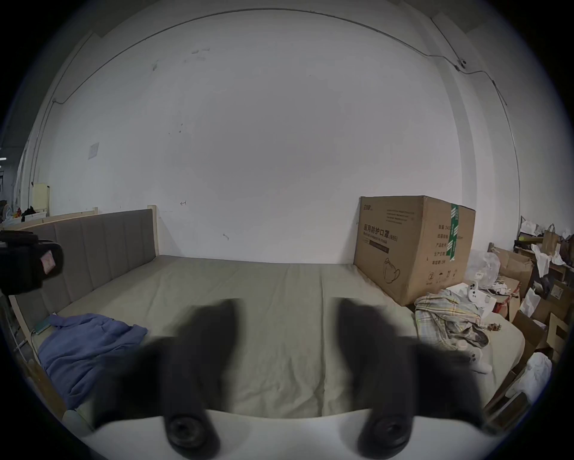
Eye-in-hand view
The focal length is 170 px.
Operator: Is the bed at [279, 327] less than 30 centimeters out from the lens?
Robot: No
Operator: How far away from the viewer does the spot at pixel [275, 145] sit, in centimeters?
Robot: 103.4 centimeters
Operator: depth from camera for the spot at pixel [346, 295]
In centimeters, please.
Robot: 72.7 centimeters
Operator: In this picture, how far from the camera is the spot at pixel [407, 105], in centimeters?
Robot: 96.5 centimeters
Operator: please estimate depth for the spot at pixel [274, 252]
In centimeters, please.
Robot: 114.9 centimeters
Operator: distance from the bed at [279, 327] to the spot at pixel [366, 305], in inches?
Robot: 15.5 inches
